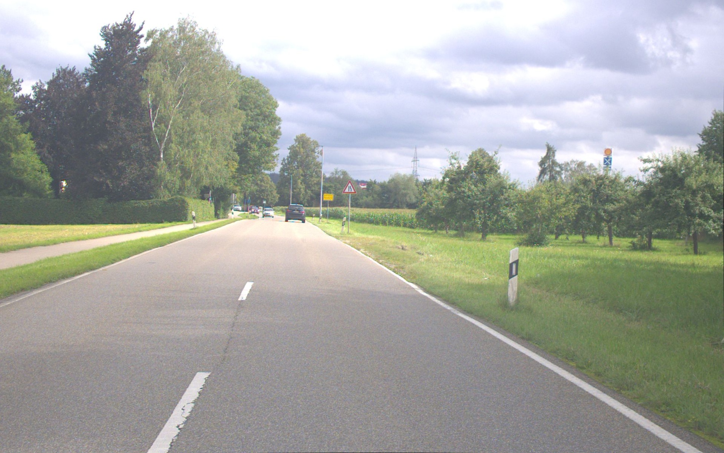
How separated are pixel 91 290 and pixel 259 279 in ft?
12.6

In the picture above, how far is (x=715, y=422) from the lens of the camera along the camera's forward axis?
8858 mm

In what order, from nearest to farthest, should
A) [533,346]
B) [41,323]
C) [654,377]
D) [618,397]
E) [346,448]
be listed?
[346,448] → [618,397] → [654,377] → [533,346] → [41,323]

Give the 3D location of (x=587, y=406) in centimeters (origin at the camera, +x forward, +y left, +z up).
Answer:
(984, -174, -139)

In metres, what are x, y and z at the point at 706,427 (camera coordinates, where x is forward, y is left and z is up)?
(8.74, -2.35, -1.38)

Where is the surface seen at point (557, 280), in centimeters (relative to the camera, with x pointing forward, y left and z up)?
(2588, -397, -116)

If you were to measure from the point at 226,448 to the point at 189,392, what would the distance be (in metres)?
2.29

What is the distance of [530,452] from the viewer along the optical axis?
7.96m

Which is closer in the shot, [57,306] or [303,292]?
[57,306]

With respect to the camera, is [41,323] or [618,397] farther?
[41,323]

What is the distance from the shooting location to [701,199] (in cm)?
7439

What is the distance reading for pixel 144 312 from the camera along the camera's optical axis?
17.0 m

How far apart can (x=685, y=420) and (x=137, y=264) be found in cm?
1957

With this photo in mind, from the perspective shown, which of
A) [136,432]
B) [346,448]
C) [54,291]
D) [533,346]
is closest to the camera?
[346,448]

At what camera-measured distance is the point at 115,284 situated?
848 inches

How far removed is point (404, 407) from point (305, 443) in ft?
5.09

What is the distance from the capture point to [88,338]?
1397 cm

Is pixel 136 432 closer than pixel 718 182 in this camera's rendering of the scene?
Yes

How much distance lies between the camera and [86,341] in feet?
45.2

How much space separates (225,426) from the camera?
8.81 metres

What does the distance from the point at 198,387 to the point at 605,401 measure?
3250 millimetres

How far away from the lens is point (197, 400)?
9.88 m

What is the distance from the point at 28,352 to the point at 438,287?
40.2 ft
